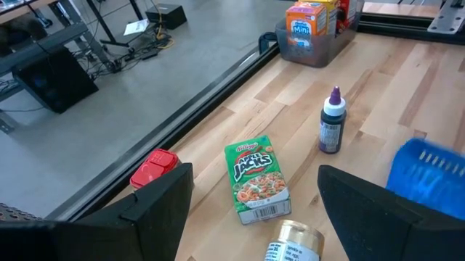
I need the green carton at pixel x=260, y=191 at the small dark bottle. Do I move it left or right in the picture?
Right

In terms of width, is the green carton at pixel x=260, y=191 smaller than 13 cm?
Yes

If someone slid the green carton at pixel x=260, y=191 over to the small dark bottle, would it travel up or down in the frame?
Up

The small dark bottle stays where it is. Does the small tin at pixel x=298, y=241 need to move up or down in the image to get there?
Up

